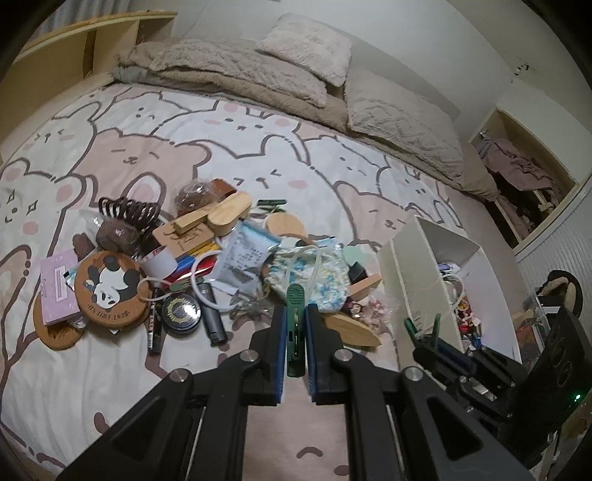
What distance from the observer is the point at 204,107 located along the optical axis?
21.26 inches

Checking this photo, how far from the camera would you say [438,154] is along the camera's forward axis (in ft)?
2.704

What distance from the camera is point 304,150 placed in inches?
22.02

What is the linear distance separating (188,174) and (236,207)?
0.142m

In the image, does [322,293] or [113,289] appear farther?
[322,293]

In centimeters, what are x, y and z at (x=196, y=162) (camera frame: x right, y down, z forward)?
(-20.0, -18.7, 40.9)

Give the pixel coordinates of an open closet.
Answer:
[518,178]

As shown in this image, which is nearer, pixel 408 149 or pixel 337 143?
pixel 337 143

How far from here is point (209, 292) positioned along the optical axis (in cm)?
26.8

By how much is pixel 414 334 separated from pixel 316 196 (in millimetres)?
358

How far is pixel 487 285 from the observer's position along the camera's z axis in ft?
1.252

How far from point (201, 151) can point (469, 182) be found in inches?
48.24

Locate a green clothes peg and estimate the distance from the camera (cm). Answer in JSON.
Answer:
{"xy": [296, 296], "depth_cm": 13.1}

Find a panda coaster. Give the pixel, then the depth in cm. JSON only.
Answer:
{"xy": [107, 285], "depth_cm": 19.0}

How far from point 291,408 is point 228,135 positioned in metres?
0.570

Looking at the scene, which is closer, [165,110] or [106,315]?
[106,315]

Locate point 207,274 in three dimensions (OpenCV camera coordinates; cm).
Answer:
(-11.6, 2.8, 29.0)

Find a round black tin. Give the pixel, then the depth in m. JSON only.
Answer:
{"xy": [181, 313], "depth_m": 0.233}

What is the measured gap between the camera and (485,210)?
38.09 inches

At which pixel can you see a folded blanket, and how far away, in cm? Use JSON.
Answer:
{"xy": [241, 70], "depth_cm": 58.3}

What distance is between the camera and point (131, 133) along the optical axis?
0.383 m

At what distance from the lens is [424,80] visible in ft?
2.785

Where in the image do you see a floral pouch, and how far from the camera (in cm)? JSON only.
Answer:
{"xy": [315, 274], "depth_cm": 30.0}
